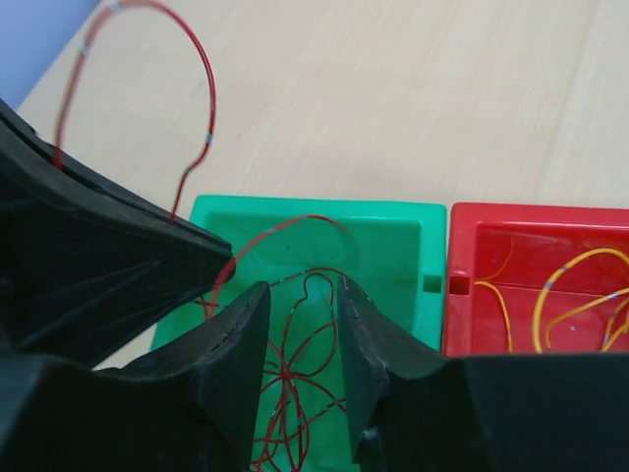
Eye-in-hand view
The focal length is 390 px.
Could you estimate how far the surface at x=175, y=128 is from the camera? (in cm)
33.5

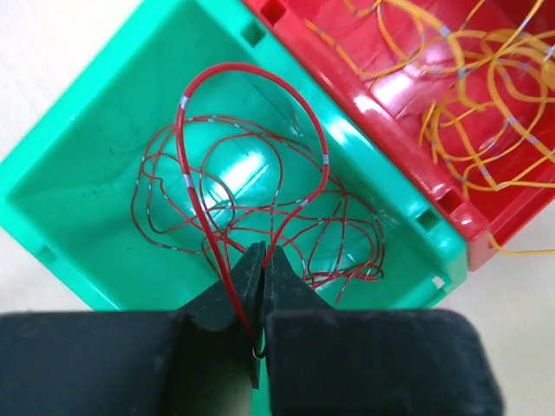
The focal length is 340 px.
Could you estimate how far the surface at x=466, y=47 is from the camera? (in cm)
17.5

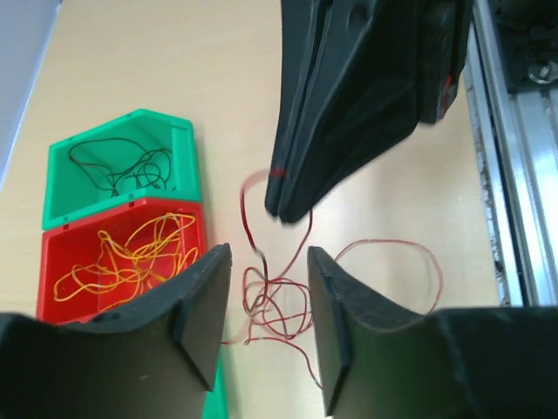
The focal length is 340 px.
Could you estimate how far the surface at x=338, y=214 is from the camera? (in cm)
38.1

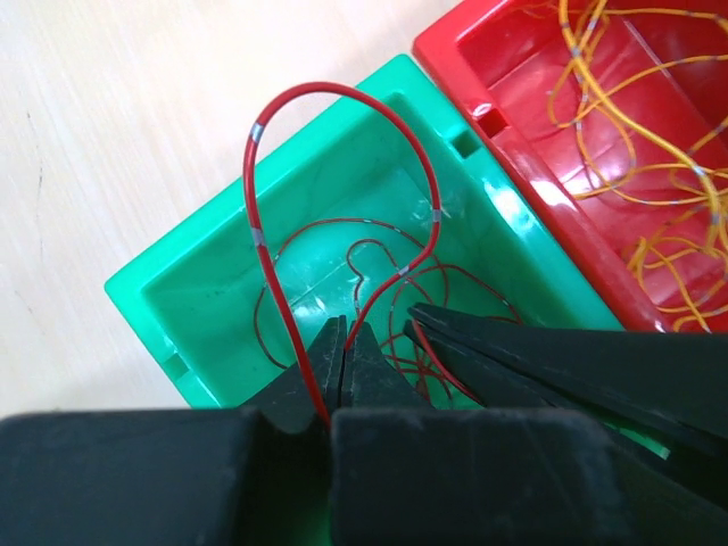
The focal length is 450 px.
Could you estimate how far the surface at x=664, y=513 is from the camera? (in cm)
6.2

